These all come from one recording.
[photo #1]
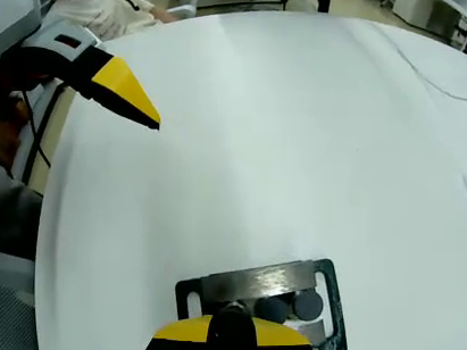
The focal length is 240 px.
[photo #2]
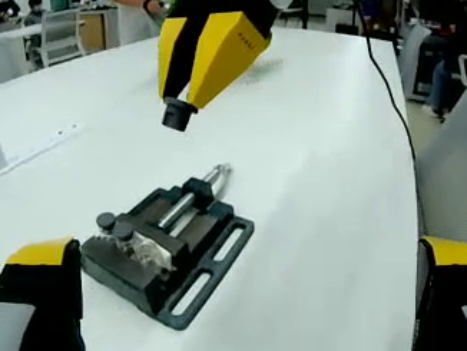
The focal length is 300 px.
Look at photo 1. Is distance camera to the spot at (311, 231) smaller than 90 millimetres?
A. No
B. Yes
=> A
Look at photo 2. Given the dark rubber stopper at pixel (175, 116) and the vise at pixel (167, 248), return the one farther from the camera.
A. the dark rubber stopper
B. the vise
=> B
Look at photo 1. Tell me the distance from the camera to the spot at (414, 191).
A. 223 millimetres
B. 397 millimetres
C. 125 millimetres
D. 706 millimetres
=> A
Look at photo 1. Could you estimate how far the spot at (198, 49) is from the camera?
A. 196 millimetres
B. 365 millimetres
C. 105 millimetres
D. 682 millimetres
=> B
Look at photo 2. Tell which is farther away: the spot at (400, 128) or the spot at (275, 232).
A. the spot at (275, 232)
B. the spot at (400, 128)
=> B
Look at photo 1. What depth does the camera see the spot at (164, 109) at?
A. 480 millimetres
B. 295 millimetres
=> B
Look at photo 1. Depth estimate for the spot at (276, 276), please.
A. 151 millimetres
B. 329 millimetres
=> A
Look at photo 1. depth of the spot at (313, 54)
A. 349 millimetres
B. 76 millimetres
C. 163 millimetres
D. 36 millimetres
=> A
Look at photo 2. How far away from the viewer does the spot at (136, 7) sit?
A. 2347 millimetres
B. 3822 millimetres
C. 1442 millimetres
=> C
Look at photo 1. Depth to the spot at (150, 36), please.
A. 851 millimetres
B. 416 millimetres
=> B
